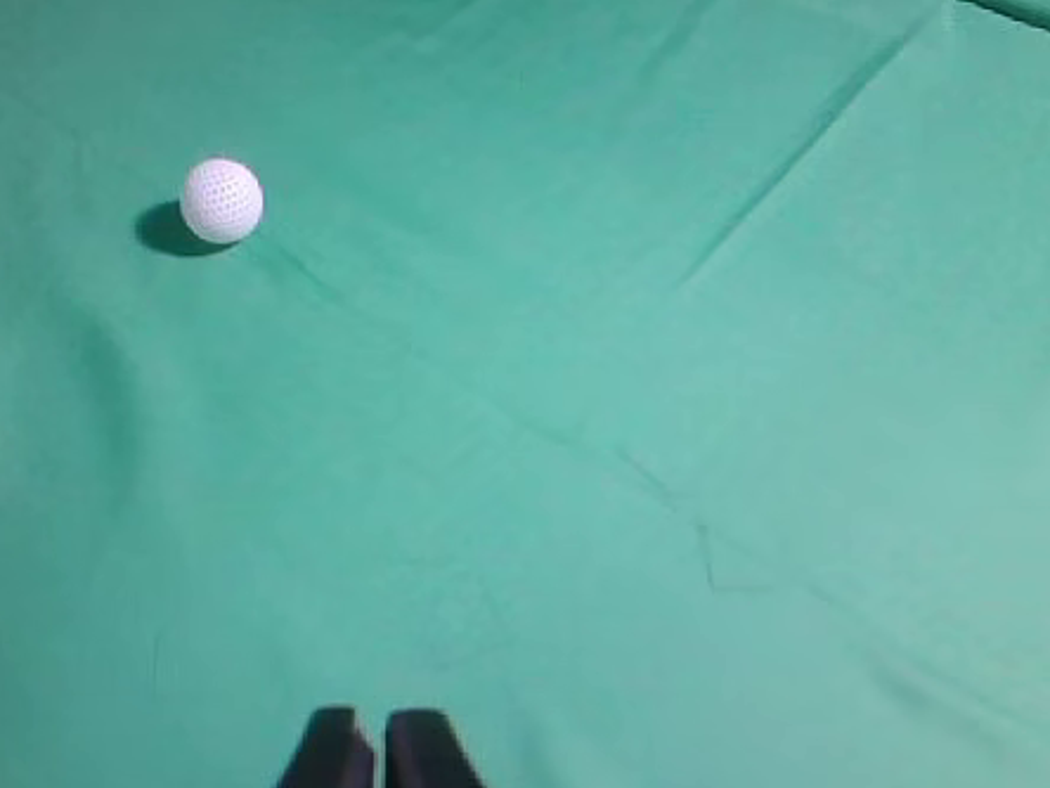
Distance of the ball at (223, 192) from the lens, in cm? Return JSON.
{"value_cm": 55.5}
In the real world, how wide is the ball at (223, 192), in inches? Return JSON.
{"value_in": 1.6}
